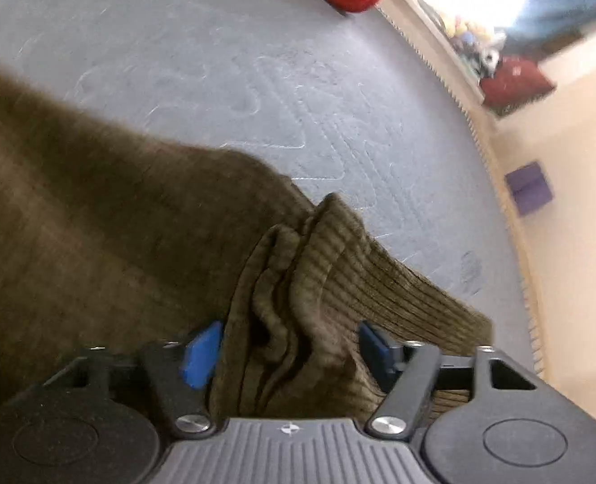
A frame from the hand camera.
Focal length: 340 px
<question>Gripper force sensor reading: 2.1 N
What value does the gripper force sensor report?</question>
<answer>It reports 2.1 N.</answer>
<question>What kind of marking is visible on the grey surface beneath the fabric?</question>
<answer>The grey surface is marked with winding, curved lines that resemble stitching.</answer>
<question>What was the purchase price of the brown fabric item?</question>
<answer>The photo cannot show that.</answer>
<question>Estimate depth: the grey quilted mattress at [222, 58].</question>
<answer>32.3 centimeters.</answer>
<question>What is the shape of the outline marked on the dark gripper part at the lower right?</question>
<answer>The outline is oval.</answer>
